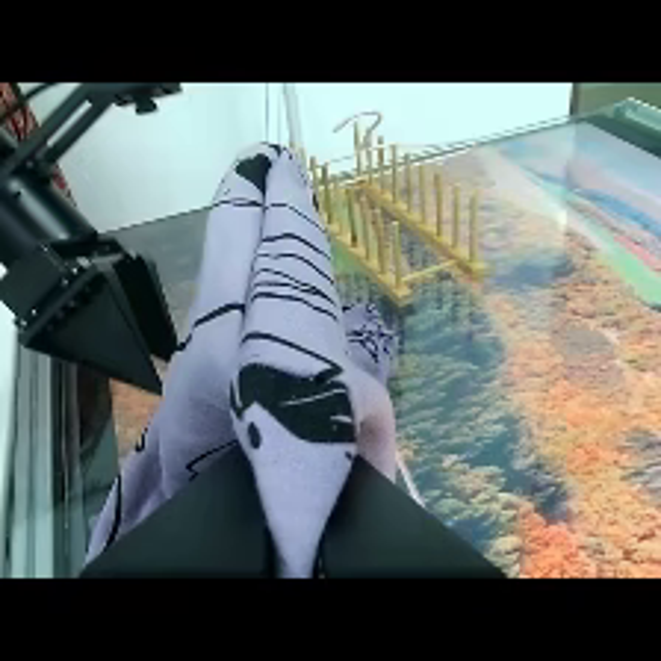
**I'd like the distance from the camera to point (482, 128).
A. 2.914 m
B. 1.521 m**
B. 1.521 m

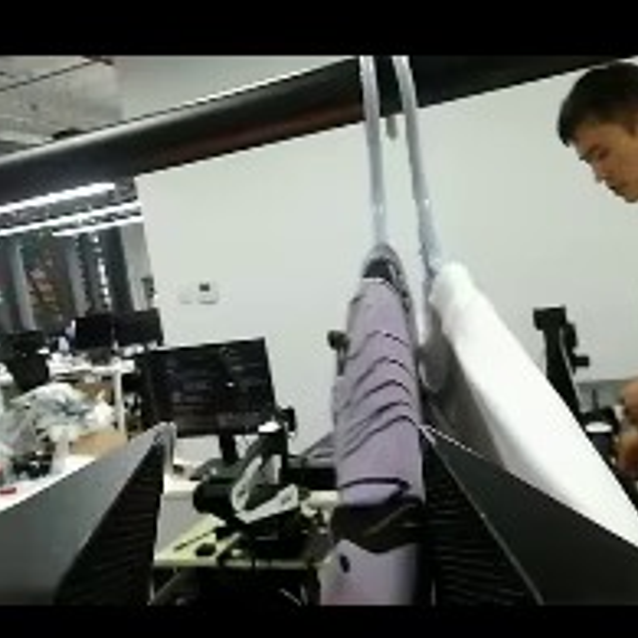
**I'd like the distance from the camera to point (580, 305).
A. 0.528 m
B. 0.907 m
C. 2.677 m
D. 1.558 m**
C. 2.677 m

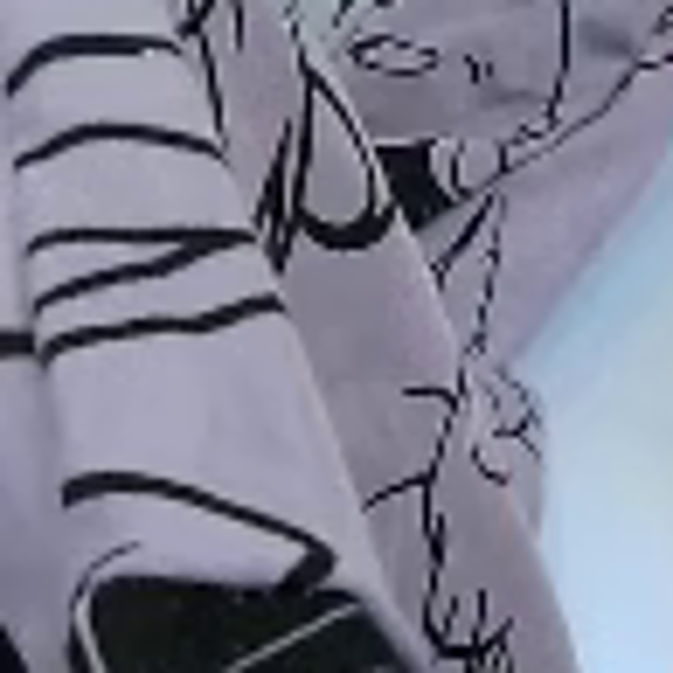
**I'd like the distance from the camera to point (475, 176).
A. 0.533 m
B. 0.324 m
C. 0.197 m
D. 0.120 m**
A. 0.533 m

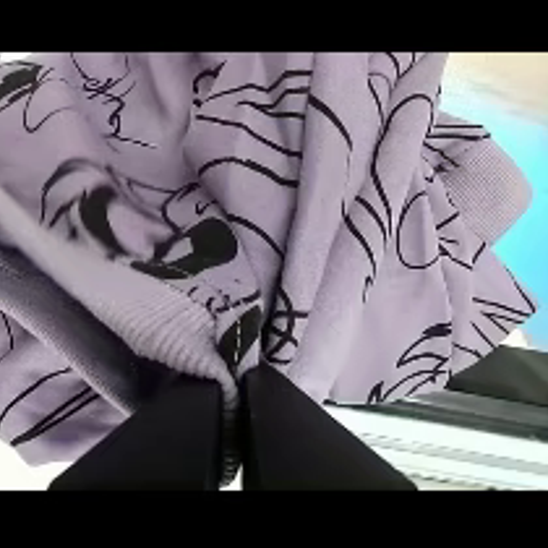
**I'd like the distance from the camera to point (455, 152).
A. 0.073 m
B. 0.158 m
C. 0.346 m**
C. 0.346 m

